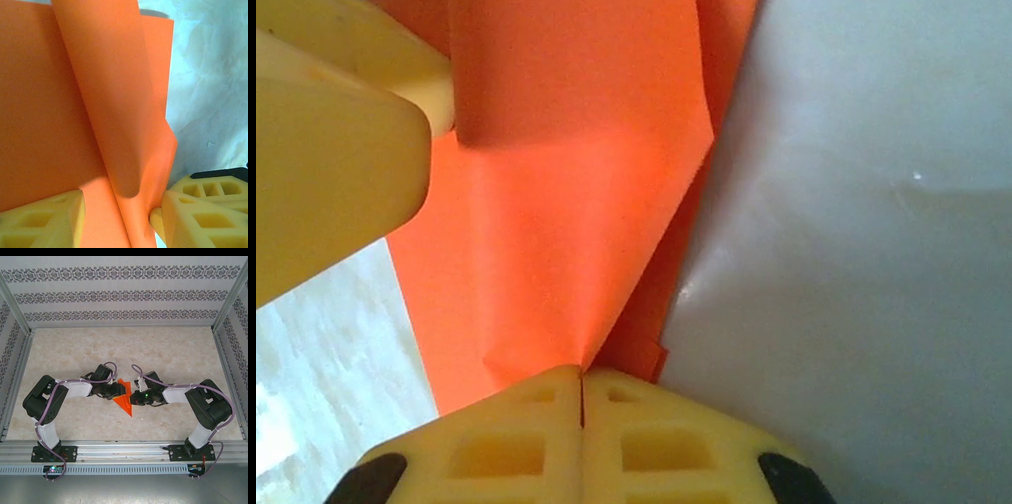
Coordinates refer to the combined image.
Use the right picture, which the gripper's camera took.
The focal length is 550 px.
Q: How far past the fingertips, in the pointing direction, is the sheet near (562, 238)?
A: 0.4 inches.
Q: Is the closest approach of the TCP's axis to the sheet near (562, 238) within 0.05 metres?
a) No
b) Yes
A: b) Yes
